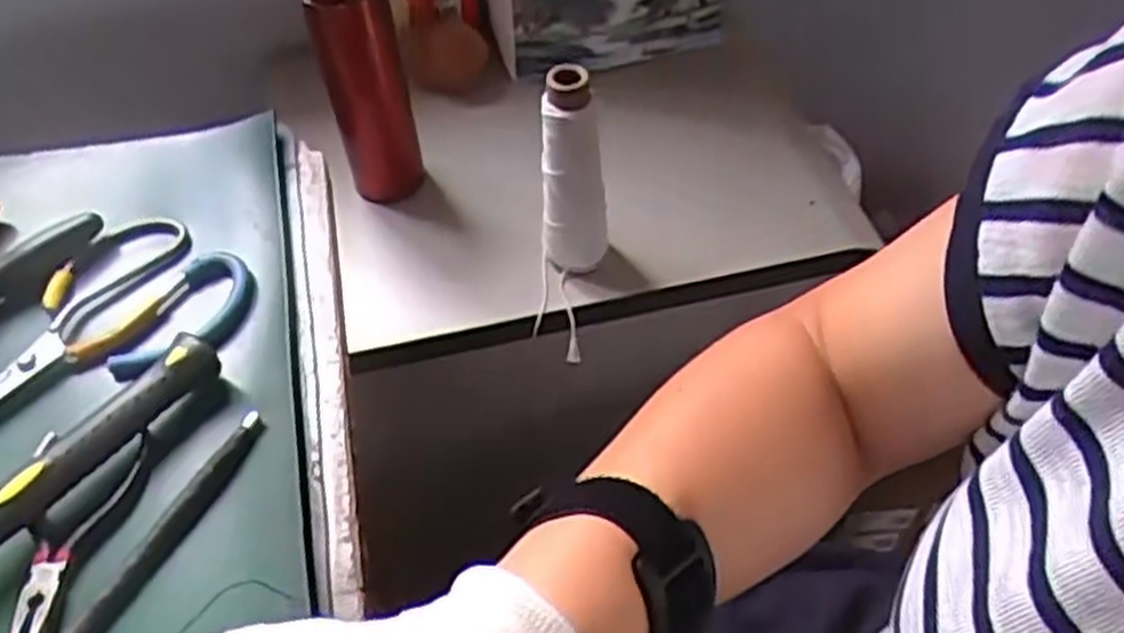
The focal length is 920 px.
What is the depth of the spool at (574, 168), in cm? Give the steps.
Endpoints: (571, 63), (576, 274)
True span ≈ 16.0 cm
Span in the image = √((576 - 571)² + (274 - 63)²) = 211 px
Distance from the camera = focal length × true span / span in the image = 920 × 16.0 / 211 = 69.8 cm
